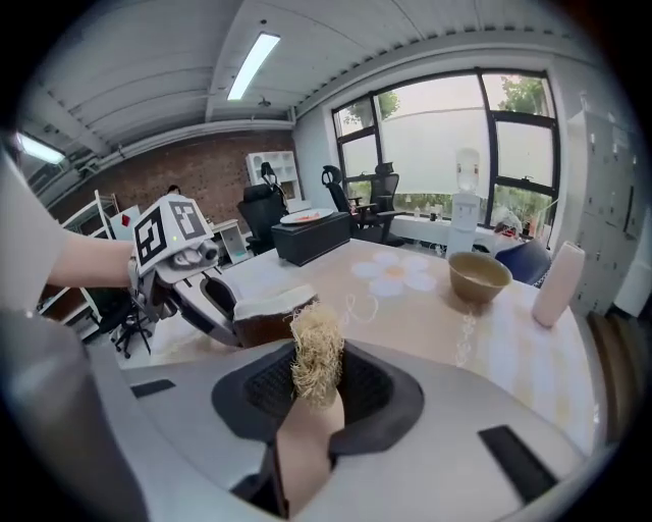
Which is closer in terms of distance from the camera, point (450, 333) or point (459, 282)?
point (450, 333)

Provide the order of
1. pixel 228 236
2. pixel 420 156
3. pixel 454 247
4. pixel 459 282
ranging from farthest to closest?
1. pixel 228 236
2. pixel 420 156
3. pixel 454 247
4. pixel 459 282

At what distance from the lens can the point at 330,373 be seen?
8.1 centimetres

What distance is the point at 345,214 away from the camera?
0.448 m

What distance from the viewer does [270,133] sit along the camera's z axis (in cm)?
265.3

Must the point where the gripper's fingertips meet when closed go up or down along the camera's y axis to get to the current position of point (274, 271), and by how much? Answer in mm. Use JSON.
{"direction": "up", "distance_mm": 33}

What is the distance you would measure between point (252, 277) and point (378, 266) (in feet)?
1.013

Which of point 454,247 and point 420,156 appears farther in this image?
point 420,156

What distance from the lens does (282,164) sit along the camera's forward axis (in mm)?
2935

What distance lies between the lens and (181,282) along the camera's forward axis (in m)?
0.134

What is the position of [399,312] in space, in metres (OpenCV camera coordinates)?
(0.117, 0.073, 0.211)

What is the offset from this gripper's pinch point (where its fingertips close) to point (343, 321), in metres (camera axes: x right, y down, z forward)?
(0.039, 0.031, 0.109)

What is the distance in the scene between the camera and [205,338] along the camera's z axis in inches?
8.21

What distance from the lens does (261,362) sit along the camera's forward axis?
66 millimetres

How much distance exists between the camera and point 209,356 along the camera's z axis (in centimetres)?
17.9

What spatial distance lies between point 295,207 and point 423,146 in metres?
2.626

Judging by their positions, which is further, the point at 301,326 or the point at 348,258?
the point at 348,258

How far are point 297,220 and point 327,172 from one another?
102.5 cm

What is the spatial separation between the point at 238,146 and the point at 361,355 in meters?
3.697

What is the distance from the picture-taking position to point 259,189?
61.58 inches

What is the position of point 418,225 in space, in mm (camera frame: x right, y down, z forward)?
(1405, -557, 1992)

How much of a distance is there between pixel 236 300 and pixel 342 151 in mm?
3442

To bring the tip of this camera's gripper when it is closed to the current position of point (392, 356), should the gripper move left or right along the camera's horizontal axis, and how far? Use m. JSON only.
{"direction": "right", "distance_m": 0.044}

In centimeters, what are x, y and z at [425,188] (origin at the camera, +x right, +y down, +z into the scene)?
(161.5, -118.4, 198.9)

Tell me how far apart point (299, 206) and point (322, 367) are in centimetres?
350.7

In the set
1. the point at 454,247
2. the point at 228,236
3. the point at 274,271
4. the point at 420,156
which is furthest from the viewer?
the point at 228,236

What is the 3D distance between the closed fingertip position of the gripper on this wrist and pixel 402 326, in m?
0.146
